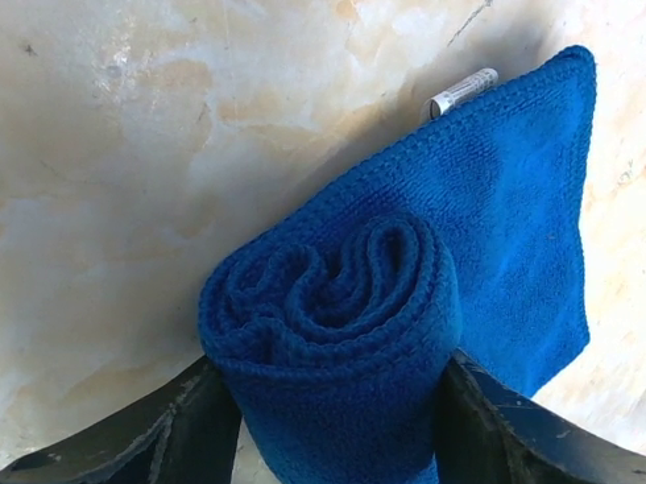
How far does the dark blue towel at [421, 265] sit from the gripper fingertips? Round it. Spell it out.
four centimetres

